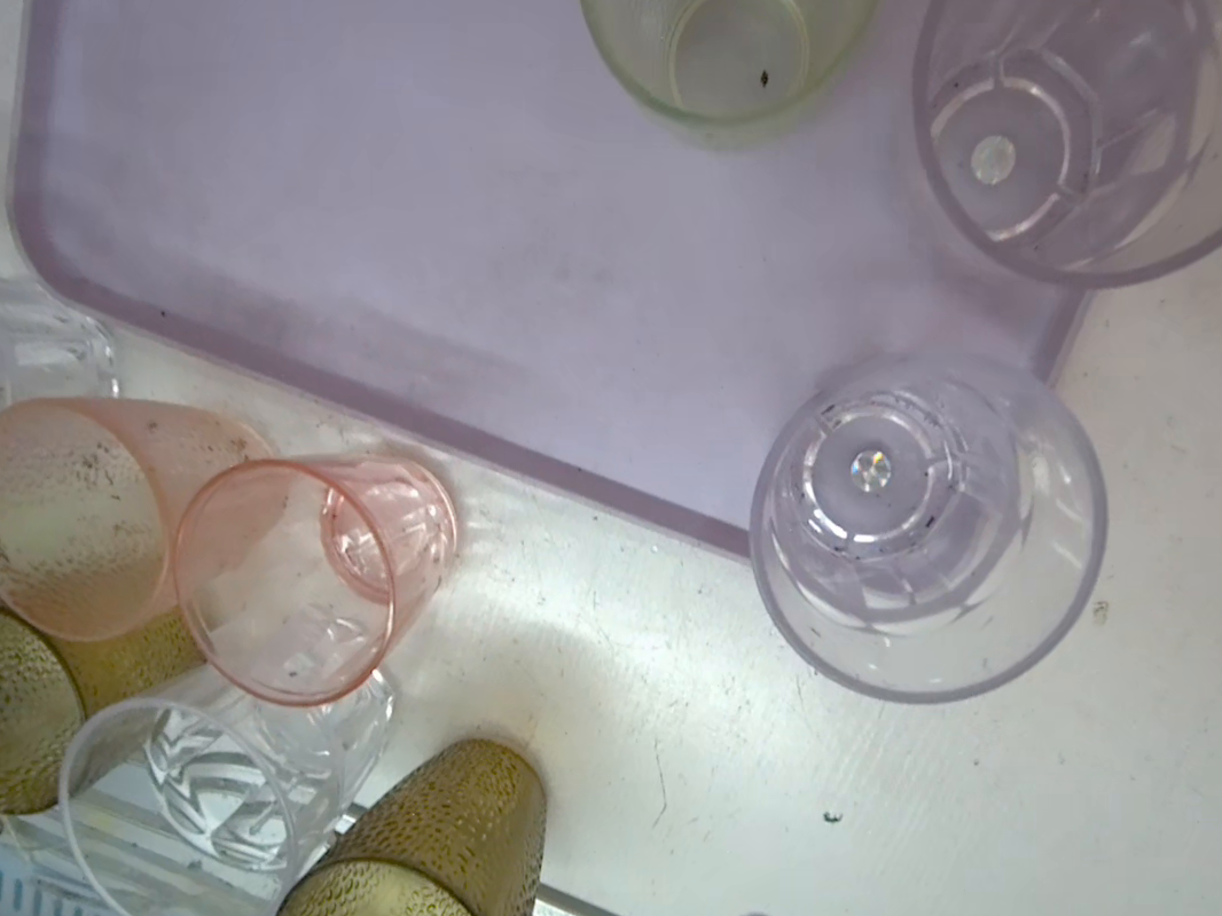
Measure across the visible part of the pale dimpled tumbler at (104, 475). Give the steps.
True span ≈ 7.9 cm
Opposite edges: (16, 611), (153, 402)
Span in the image = sqrt((153 - 16)^2 + (611 - 402)^2) = 250 px
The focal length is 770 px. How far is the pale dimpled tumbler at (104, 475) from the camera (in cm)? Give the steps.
Depth = focal length * true span / span in the image = 770 * 7.9 / 250 = 24.3 cm
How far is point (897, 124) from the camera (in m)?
0.253
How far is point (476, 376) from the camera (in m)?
0.290
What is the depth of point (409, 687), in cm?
32.4
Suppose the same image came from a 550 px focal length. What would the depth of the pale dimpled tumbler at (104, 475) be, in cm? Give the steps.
Depth = focal length * true span / span in the image = 550 * 7.9 / 250 = 17.4 cm
